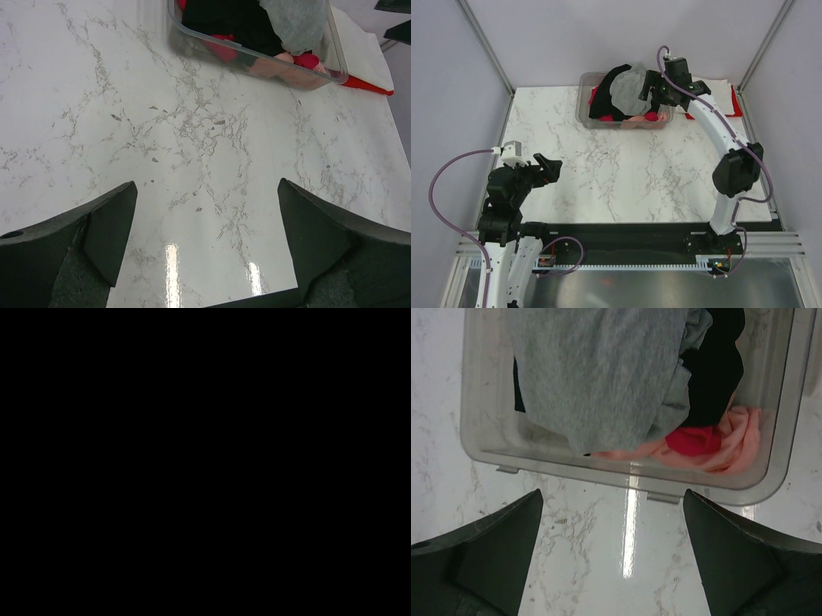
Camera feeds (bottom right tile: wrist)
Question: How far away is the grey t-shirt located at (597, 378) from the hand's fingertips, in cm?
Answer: Around 11.0 centimeters

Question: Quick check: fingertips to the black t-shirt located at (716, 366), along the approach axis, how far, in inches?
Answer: Around 6.3 inches

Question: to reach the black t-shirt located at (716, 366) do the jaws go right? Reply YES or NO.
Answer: YES

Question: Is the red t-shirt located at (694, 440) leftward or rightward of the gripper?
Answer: Right

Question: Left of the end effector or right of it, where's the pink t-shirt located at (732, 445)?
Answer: Right

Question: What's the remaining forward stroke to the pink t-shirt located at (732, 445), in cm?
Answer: Around 10.8 centimeters

